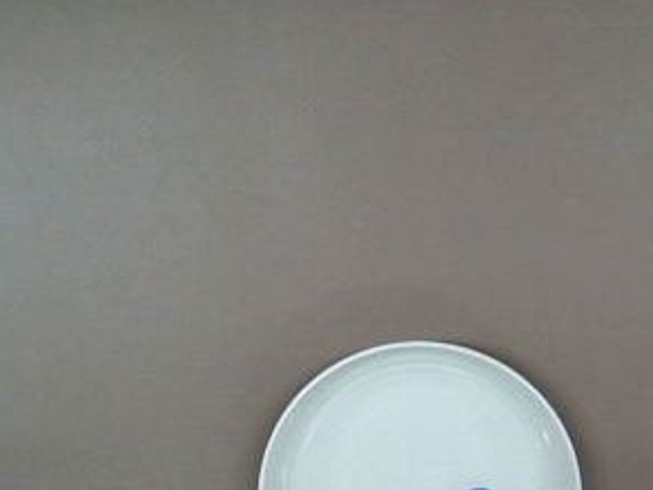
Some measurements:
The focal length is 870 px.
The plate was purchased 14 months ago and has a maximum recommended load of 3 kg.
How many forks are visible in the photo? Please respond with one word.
Zero
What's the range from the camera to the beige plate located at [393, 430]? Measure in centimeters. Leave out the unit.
53.3
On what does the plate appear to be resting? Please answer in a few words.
On a plain grey-brown surface
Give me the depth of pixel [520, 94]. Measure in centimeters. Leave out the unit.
52.1
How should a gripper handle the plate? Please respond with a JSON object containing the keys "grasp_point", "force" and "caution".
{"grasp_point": "rim", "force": "gentle but secure", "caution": "keep it level and set it down softly, as it may be breakable"}
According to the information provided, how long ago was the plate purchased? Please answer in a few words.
14 months ago
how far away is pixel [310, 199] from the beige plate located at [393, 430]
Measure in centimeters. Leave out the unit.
15.2
